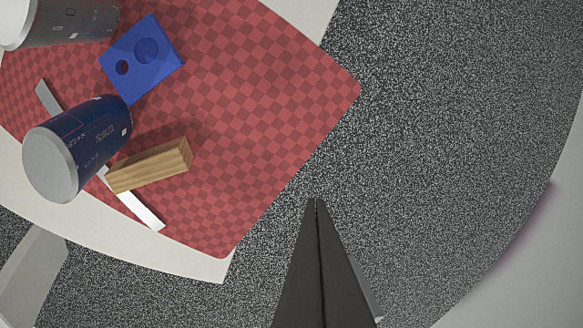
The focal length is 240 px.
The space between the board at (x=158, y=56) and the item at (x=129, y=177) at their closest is 5.4 cm.
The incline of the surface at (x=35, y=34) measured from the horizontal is 90°.
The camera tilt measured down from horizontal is 61°.
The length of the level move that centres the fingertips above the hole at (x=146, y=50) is 15.1 cm.
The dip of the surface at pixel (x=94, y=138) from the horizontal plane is 90°.
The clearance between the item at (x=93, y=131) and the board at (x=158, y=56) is 0.5 cm.
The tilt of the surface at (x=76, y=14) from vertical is 0°.
